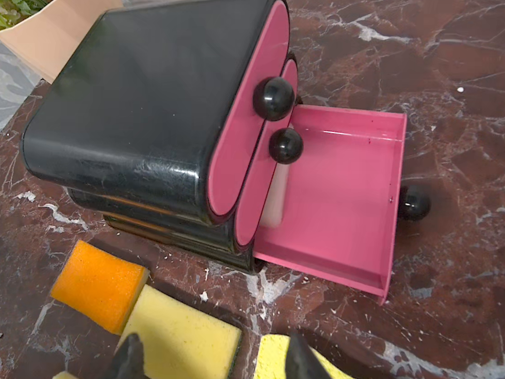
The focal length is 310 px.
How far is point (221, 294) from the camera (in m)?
0.325
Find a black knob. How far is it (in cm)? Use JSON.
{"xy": [273, 93], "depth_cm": 21.8}
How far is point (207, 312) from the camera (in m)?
0.322
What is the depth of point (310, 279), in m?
0.302
